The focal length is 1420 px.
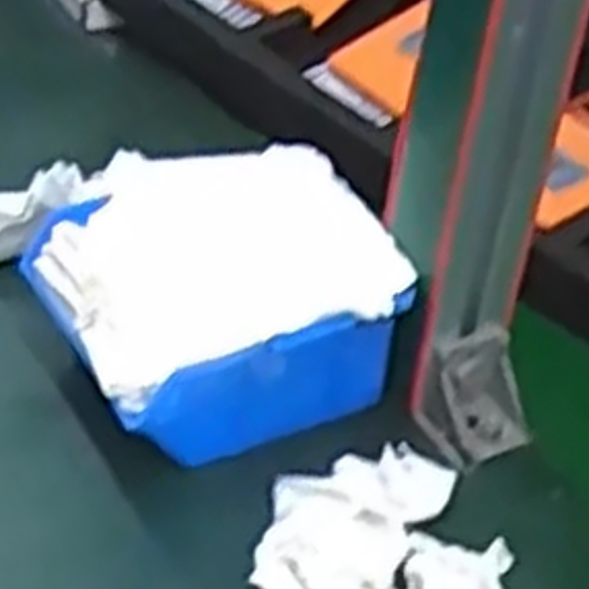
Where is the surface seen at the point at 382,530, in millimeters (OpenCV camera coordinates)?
(34, 92, 558)

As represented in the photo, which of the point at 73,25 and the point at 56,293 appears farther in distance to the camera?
the point at 73,25

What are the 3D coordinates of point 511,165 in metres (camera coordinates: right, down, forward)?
(0.085, -0.051, 0.563)

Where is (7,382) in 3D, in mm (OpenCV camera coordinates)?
(-130, 40, 635)

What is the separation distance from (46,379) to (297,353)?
5.21 inches

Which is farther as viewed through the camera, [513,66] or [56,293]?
[56,293]

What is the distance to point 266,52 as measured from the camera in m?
0.807

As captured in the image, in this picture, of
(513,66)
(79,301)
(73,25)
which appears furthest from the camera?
(73,25)

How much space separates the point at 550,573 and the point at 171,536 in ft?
0.496

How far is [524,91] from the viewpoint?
54.1cm

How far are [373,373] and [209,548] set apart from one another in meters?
0.106

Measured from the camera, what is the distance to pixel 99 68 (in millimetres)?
850

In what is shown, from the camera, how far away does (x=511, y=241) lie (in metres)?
0.589

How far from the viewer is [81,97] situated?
2.722 feet

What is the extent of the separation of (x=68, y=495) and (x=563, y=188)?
12.41 inches

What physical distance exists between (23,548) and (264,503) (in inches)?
3.92

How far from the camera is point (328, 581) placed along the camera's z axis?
20.72 inches

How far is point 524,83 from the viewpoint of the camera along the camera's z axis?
0.539m

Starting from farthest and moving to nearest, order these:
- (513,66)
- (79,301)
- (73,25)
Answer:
(73,25)
(79,301)
(513,66)

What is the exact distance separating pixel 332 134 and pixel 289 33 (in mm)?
63

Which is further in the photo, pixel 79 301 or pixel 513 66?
pixel 79 301

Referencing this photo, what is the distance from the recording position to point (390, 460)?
0.573 m

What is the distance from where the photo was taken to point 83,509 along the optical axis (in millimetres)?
590
